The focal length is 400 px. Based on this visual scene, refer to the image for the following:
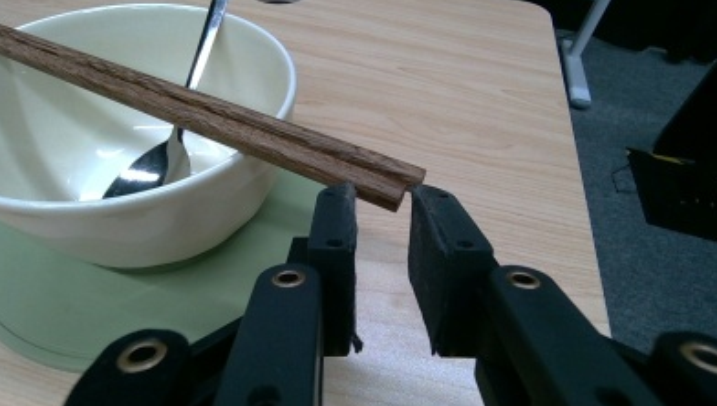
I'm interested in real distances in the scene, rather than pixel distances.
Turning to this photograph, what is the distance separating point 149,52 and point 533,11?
346mm

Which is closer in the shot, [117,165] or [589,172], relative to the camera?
[117,165]

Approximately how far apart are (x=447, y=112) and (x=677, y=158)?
1.35m

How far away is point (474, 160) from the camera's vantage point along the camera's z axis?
23.2 cm

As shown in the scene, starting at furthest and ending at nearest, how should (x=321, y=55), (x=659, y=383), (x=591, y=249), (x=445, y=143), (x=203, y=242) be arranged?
(x=321, y=55), (x=445, y=143), (x=591, y=249), (x=203, y=242), (x=659, y=383)

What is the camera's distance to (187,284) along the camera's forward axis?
159 millimetres

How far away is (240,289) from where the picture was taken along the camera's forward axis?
160 mm

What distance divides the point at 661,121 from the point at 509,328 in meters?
1.79

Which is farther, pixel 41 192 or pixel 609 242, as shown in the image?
pixel 609 242

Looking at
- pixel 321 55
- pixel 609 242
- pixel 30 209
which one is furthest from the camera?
pixel 609 242

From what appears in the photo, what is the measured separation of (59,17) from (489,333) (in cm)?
20.0

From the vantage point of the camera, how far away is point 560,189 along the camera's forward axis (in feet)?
0.73

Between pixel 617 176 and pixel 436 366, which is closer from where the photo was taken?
pixel 436 366

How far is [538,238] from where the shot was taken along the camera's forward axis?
0.20 meters

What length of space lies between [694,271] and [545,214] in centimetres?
112.7

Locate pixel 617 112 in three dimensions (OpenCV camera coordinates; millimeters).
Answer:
(950, -332, 1471)

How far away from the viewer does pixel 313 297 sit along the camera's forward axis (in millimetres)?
65

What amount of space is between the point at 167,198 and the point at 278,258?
0.07m

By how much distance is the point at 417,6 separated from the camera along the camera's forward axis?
366 mm

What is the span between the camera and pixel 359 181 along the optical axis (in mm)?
99

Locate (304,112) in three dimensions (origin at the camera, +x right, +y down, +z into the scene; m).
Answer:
(-0.034, -0.057, 0.248)

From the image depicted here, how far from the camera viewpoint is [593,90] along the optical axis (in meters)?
1.56

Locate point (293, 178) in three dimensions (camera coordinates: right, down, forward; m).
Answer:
(-0.033, -0.013, 0.203)
